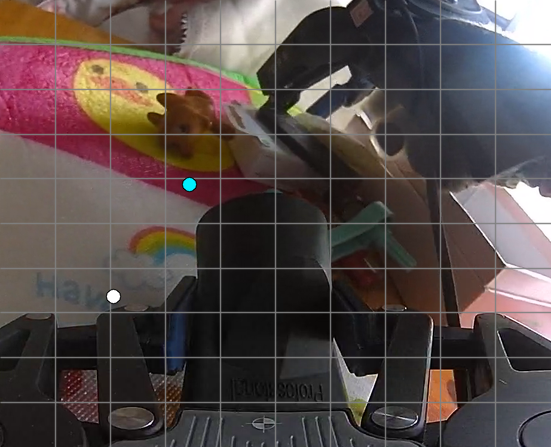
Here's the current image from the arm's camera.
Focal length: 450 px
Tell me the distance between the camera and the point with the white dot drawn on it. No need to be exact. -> 6 in
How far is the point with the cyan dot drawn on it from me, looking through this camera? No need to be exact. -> 9 in
